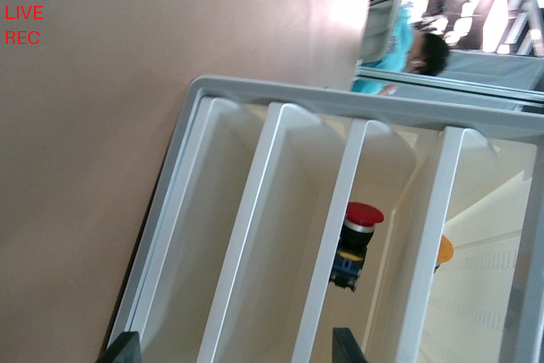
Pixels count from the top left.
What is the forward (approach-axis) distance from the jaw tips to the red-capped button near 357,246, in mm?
154
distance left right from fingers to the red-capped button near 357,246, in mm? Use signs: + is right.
+99
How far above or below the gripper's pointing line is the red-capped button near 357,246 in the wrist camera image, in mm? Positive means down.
-14
